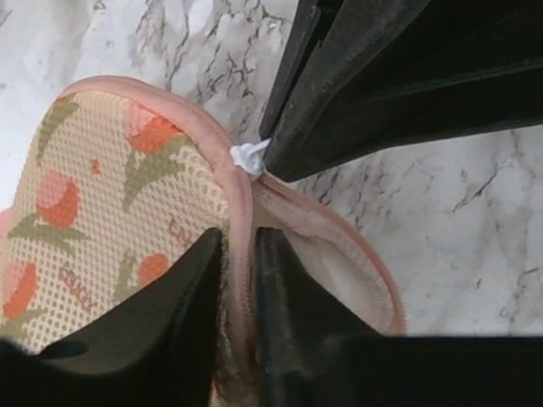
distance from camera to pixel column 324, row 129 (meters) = 0.128
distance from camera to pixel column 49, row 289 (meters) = 0.211
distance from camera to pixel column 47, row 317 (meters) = 0.211
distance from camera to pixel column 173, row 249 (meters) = 0.166
